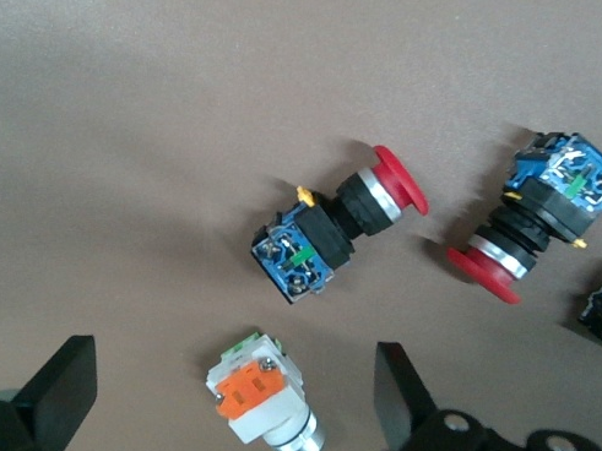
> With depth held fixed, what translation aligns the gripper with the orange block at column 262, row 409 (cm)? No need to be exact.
Right 1 cm; down 5 cm.
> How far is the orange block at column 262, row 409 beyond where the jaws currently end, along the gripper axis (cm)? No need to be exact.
6 cm.
